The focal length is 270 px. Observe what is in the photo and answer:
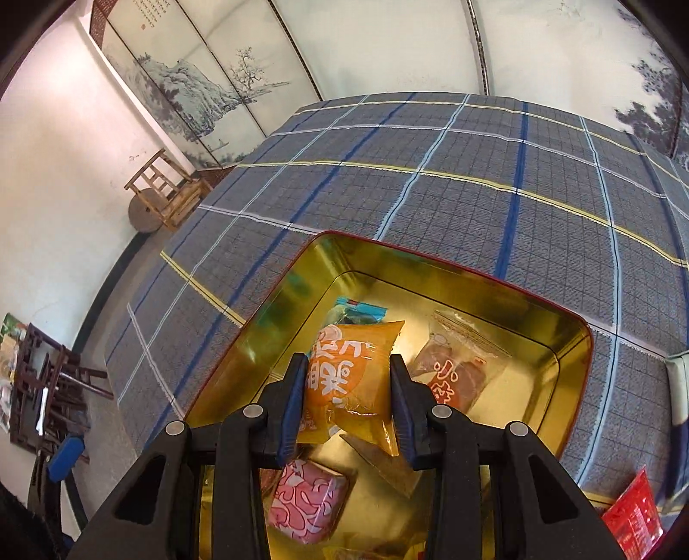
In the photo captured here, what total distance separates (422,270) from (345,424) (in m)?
0.09

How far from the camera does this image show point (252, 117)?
0.96 meters

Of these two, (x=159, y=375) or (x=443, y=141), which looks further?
(x=443, y=141)

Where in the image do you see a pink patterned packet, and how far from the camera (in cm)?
[308, 502], 10.7 cm

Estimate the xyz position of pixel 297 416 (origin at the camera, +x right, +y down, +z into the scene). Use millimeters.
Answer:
(-17, 45, 88)

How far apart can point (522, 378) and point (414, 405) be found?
97 mm

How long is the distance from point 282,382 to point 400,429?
0.04m

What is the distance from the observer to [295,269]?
0.17m

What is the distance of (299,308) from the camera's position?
184 mm

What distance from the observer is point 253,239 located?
0.28m

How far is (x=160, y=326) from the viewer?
0.27 meters

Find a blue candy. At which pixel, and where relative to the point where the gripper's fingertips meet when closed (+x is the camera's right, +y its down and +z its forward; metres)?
(359, 308), offset (0.008, -0.026, 0.038)

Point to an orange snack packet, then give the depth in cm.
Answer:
[349,379], 9.6 cm

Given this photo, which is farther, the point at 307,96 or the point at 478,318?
the point at 307,96

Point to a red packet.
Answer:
(635,519)

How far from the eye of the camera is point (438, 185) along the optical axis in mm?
230

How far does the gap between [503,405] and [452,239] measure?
0.13 m

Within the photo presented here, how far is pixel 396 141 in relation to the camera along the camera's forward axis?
298 millimetres

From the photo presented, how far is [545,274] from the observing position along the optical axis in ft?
0.49

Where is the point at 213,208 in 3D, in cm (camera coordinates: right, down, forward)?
(-21.3, -13.6, 37.9)

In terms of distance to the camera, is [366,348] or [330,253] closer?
[366,348]
